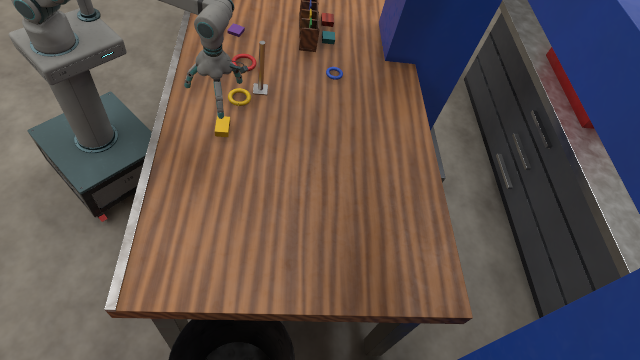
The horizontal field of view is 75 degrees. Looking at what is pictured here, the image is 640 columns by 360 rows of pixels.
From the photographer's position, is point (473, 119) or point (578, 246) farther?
point (473, 119)

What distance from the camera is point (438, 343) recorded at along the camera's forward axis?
6.911 feet

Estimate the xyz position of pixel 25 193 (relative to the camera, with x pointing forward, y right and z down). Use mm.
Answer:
(2235, -1585, 73)

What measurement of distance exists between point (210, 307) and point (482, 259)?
68.95 inches

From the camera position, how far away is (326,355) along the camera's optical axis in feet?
6.55

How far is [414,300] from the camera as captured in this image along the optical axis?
1317mm

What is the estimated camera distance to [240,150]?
5.081 feet

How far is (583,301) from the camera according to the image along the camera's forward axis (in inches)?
26.87

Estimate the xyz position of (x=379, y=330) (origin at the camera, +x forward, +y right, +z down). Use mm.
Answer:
(1818, 260, 659)

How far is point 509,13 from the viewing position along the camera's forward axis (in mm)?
2564

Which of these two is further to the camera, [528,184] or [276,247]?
[528,184]

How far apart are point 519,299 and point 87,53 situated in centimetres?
243.2

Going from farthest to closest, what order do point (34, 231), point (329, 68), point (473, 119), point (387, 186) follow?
point (473, 119), point (34, 231), point (329, 68), point (387, 186)

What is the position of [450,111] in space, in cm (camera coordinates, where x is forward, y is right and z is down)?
(309.3, 97.1, -51.0)

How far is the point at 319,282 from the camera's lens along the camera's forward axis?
1305mm

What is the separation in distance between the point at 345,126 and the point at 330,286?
0.68 m

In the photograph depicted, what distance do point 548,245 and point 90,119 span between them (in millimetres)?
2369

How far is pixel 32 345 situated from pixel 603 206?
8.427 feet

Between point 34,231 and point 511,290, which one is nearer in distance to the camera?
point 34,231

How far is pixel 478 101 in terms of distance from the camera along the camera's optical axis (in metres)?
3.01

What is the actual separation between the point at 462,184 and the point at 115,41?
212.4 cm

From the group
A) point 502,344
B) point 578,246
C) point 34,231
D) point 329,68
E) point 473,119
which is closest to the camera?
point 502,344

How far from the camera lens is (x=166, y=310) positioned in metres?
1.19
